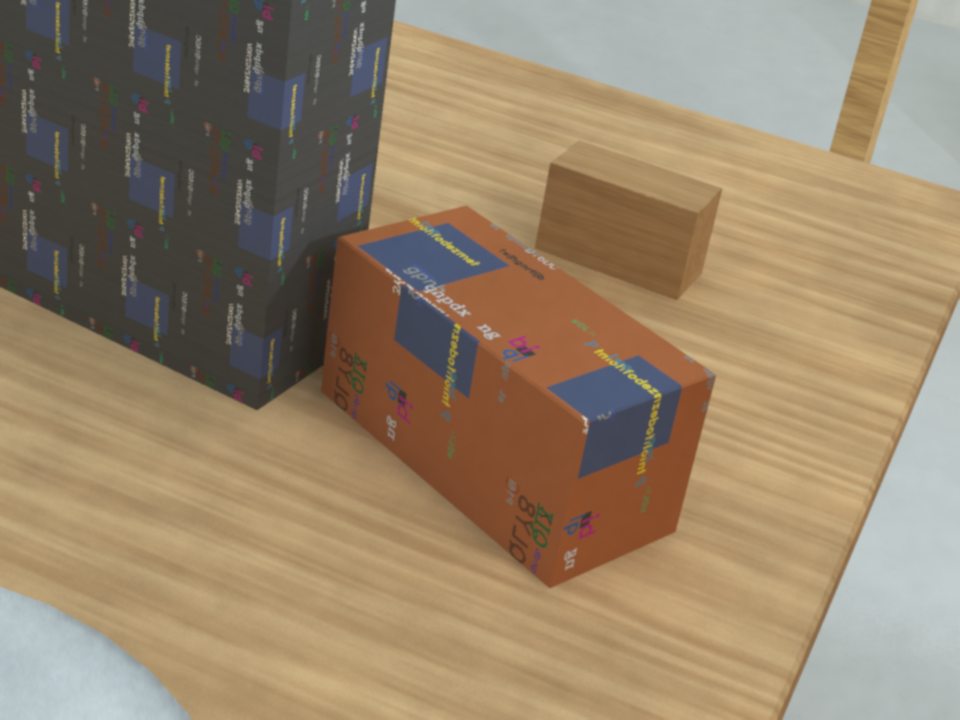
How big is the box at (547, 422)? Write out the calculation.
Real size ≈ 15.2 cm
Opposite edges: (333, 278), (679, 512)
Apparent size = √((679 - 333)² + (512 - 278)²) = 418 px
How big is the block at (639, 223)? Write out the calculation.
Real size ≈ 7.8 cm
Opposite edges: (545, 192), (707, 246)
Apparent size = √((707 - 545)² + (246 - 192)²) = 171 px
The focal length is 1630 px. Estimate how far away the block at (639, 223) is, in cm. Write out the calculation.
Depth = focal length · real size / apparent size = 1630 · 7.8 / 171 = 74.4 cm
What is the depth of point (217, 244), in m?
0.59
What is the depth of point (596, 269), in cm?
74.6
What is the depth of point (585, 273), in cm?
74.3
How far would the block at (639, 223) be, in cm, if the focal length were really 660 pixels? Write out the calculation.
Depth = focal length · real size / apparent size = 660 · 7.8 / 171 = 30.1 cm
